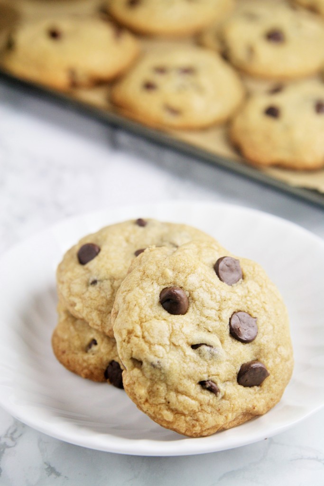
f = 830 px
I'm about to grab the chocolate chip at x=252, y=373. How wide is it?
0.011 meters

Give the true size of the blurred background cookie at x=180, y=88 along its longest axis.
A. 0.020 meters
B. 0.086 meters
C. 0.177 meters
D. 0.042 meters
B

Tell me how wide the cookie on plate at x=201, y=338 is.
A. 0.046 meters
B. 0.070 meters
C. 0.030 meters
B

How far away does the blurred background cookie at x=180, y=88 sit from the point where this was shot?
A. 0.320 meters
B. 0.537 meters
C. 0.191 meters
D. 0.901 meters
B

